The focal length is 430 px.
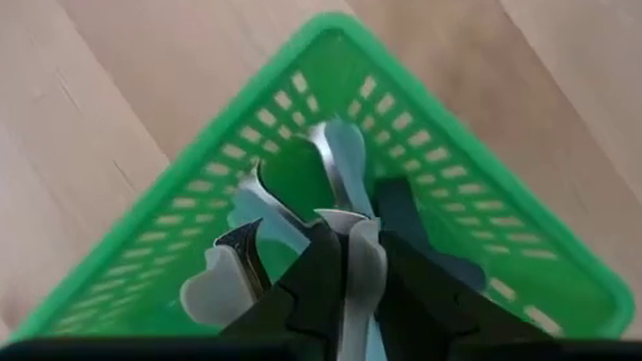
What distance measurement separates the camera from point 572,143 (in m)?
0.161

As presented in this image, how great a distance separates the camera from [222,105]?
0.165 meters

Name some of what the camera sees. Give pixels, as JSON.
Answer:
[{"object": "silvery-grey staple remover", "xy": [356, 240]}, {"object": "green bin", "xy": [336, 26]}]

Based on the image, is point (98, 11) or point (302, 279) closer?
point (302, 279)

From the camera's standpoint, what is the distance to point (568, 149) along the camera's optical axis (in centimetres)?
16.1

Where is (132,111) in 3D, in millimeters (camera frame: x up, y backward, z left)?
(27, -166, 74)

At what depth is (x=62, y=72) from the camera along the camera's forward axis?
0.547 ft

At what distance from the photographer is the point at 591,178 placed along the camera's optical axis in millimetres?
160

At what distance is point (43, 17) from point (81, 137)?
0.050 meters

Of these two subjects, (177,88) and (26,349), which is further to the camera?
(177,88)

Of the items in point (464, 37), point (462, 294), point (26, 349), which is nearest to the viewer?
point (26, 349)

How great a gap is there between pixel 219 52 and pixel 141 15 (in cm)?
3.4

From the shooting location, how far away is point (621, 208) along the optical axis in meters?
0.160

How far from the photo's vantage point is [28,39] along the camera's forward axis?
0.548 ft

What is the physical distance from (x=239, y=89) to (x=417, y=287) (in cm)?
11.5

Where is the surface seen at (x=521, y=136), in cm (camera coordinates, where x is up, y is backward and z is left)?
(1.7, -16.1, -7.7)

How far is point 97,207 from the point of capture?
0.167 metres

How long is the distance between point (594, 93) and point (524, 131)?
0.098 feet
